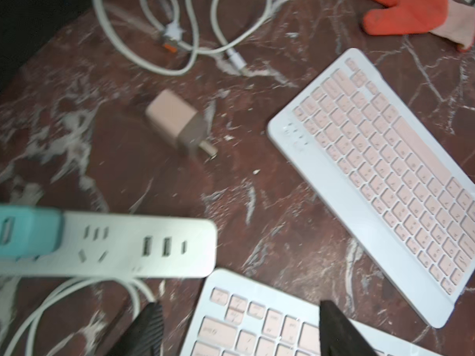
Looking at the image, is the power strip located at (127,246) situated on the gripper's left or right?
left
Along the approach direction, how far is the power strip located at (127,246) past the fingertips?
8.3 centimetres
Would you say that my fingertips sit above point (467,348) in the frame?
yes
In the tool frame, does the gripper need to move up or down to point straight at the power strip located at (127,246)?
down
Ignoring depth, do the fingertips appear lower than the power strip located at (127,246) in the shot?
yes
